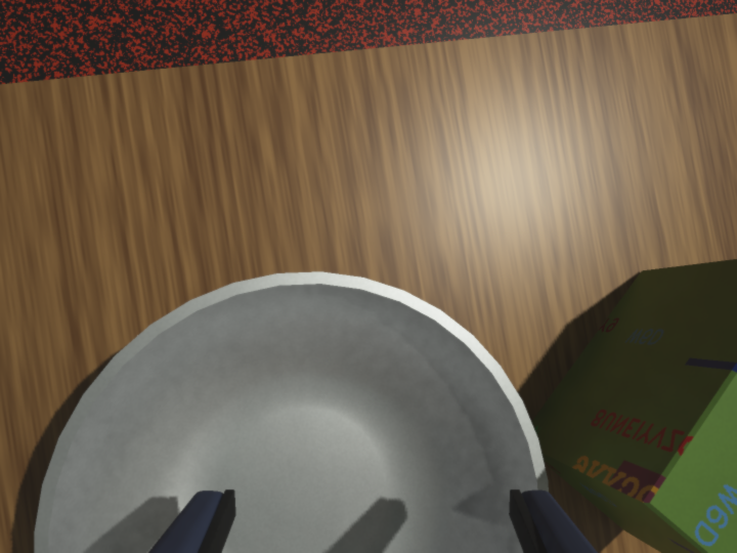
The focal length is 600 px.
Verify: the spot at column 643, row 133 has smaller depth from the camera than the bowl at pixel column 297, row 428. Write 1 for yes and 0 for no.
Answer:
0
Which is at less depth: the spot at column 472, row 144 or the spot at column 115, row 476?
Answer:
spot at column 115, row 476
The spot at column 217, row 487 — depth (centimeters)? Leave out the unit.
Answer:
17.0
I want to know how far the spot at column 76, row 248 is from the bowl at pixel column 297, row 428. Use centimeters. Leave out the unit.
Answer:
8.2
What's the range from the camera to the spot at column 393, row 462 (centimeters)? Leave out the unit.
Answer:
17.9
